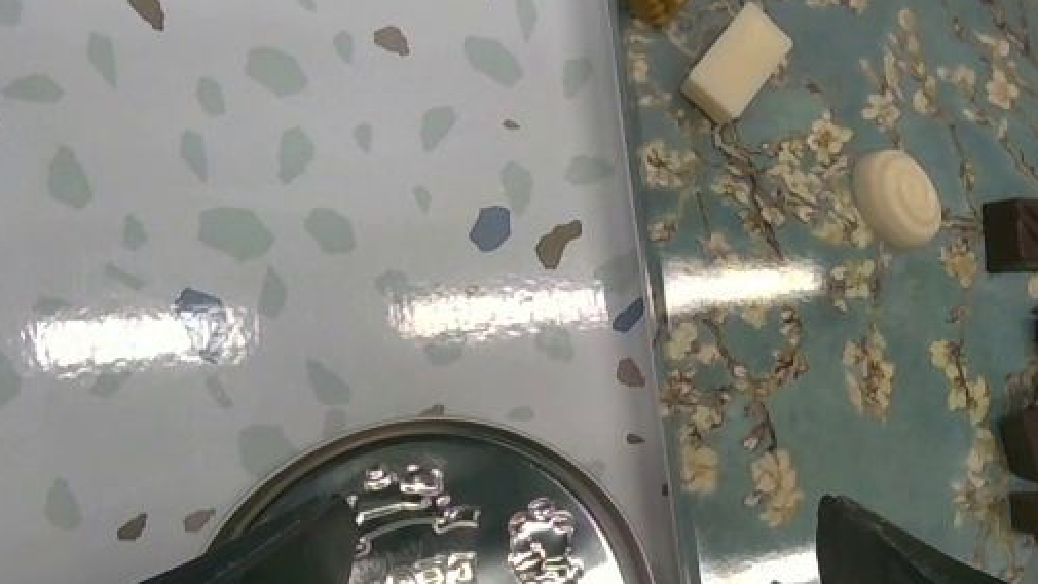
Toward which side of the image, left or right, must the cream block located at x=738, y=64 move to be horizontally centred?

left

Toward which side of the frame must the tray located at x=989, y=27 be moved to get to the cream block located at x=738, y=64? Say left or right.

left

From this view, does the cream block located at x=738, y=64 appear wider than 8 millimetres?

yes

